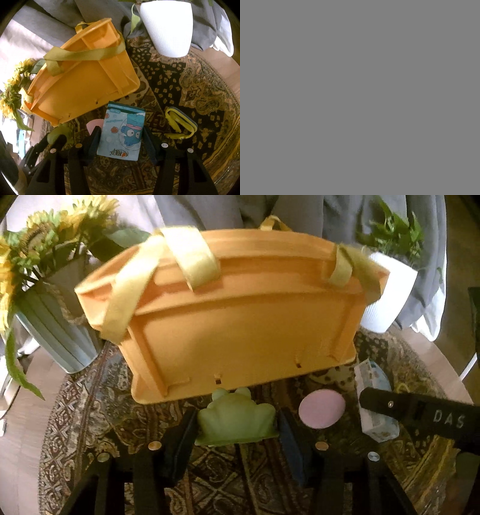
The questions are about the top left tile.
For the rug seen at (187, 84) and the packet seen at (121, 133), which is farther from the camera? rug
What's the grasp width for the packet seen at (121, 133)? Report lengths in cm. 5.0
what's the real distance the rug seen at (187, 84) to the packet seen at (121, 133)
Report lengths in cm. 15.8
